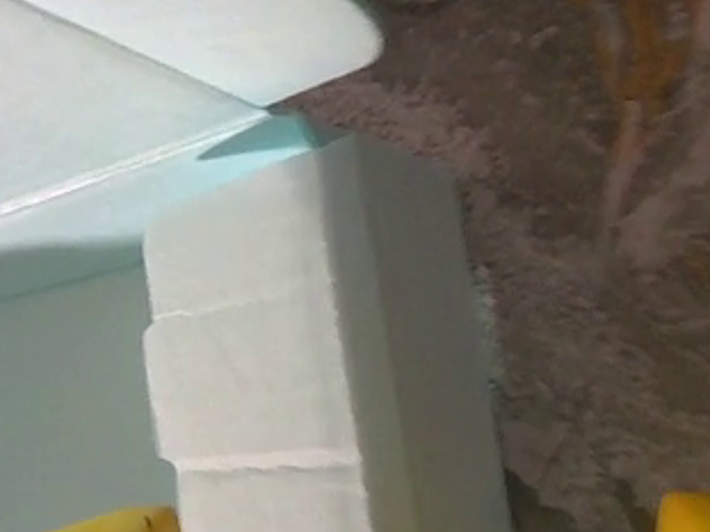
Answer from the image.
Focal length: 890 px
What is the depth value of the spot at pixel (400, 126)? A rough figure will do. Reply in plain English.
The spot at pixel (400, 126) appears at a camera distance of 6 inches.
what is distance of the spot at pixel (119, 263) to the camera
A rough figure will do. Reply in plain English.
The spot at pixel (119, 263) appears at a camera distance of 7 inches.
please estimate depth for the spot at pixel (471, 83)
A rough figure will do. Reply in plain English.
The spot at pixel (471, 83) appears at a camera distance of 6 inches.
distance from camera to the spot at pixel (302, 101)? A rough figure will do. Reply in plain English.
From the look of it, the spot at pixel (302, 101) is 7 inches from the camera.
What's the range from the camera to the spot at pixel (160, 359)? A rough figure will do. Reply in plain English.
The spot at pixel (160, 359) sits 5 inches from the camera.
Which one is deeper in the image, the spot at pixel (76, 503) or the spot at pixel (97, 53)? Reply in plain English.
Of the two, the spot at pixel (97, 53) and the spot at pixel (76, 503), the farther is the spot at pixel (76, 503).
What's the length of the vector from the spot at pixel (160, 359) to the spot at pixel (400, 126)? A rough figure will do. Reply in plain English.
The distance from the spot at pixel (160, 359) to the spot at pixel (400, 126) is 2 inches.
